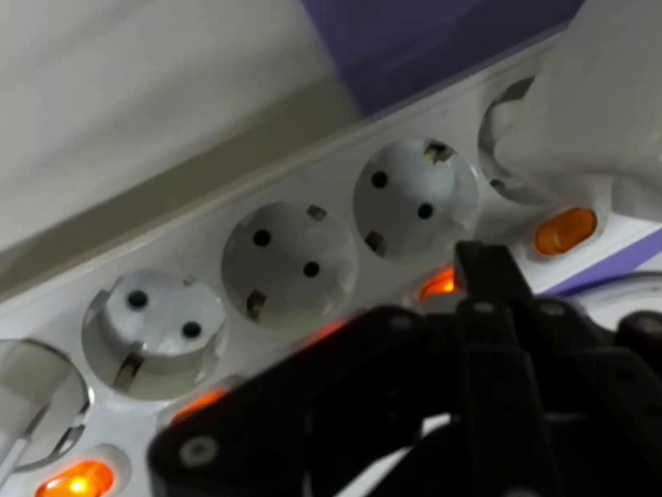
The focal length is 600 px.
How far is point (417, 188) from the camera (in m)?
0.19
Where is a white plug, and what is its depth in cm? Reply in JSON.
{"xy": [4, 406], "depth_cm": 14.9}
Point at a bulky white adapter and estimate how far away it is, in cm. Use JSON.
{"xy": [651, 84], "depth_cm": 11.8}
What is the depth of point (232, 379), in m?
0.18
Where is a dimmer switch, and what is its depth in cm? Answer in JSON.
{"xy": [567, 231], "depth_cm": 19.1}
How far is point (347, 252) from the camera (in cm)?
18.4
